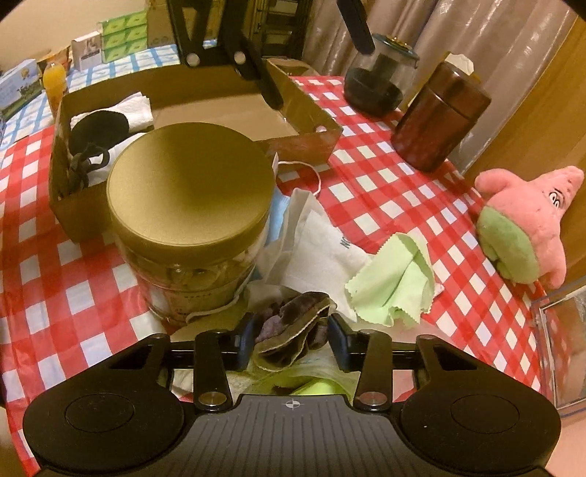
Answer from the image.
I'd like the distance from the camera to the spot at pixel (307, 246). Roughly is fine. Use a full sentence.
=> The photo places the spot at pixel (307, 246) at a depth of 0.19 meters.
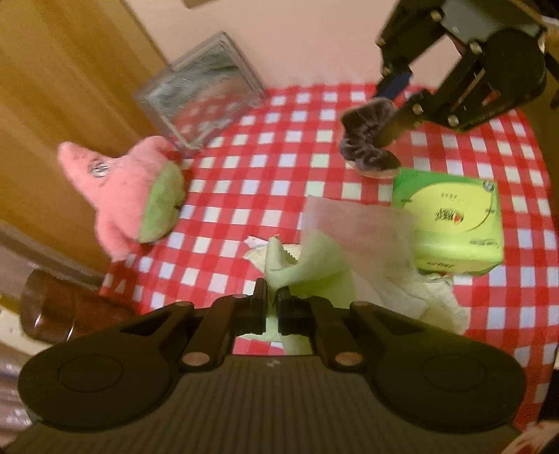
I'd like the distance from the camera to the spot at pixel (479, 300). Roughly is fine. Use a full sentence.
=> The photo places the spot at pixel (479, 300) at a depth of 0.23 meters.
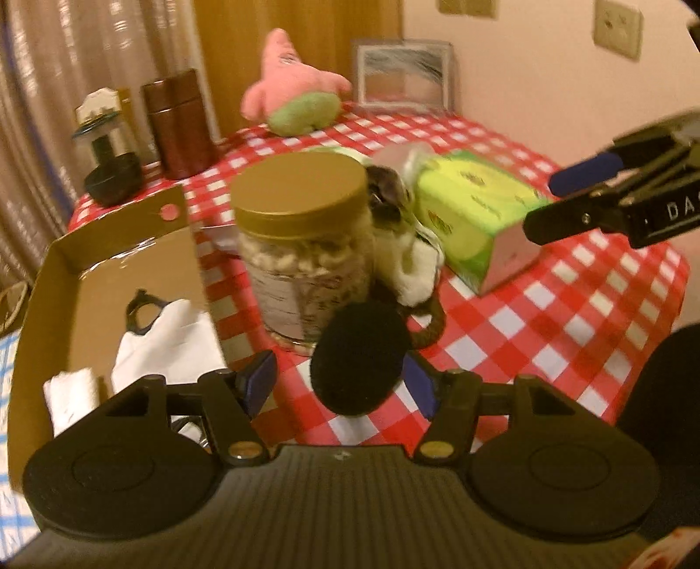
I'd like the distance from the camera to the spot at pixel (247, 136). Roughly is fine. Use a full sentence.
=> The photo places the spot at pixel (247, 136) at a depth of 0.62 meters.
